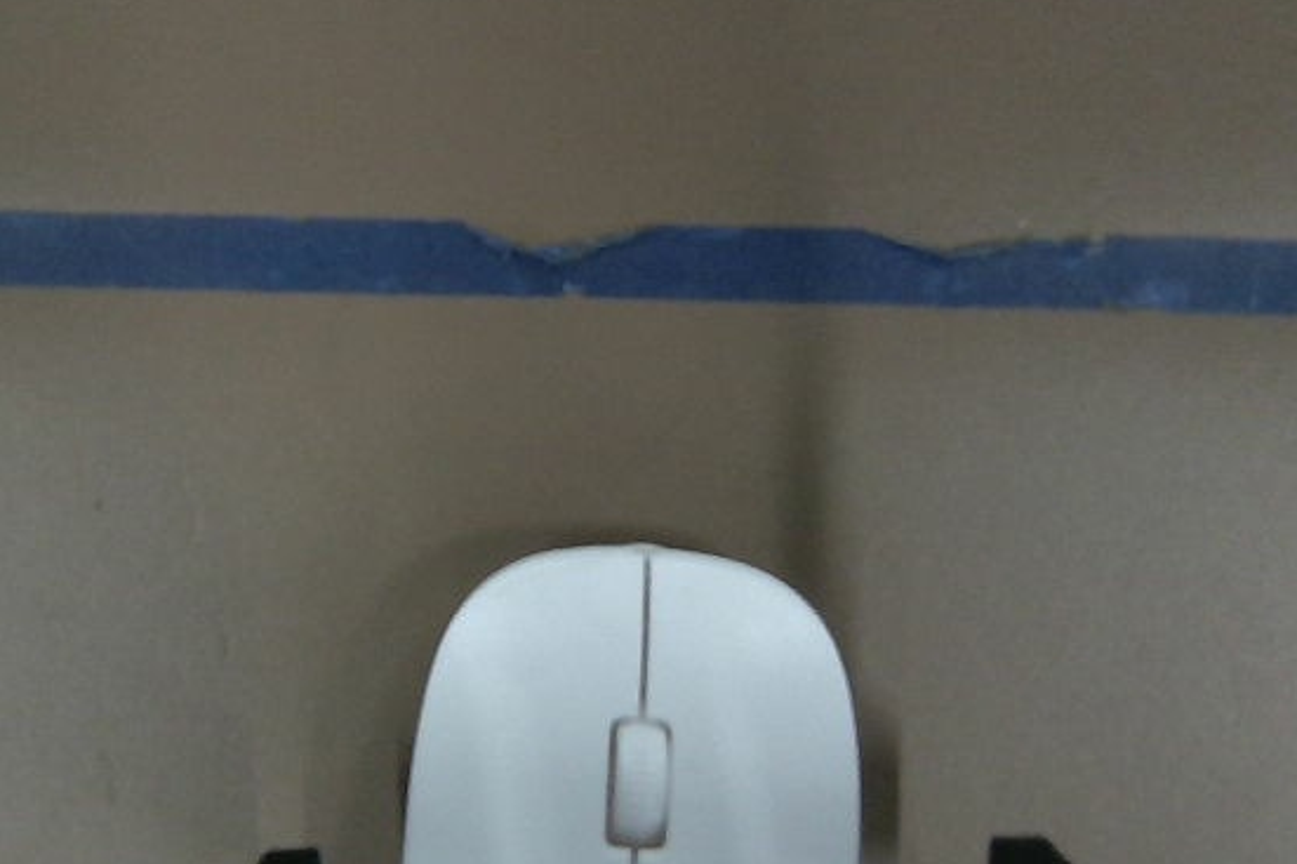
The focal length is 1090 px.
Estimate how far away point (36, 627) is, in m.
0.154
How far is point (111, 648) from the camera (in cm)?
15.4
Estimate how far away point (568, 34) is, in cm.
14.3
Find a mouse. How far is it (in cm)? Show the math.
Pixel: (634, 851)
Edge pixels: (408, 791), (857, 791)
Size in pixels = 857 - 408 = 449 px
Real size: about 5.6 cm
Depth = focal length * real size / size in pixels = 1090 * 5.6 / 449 = 13.6 cm
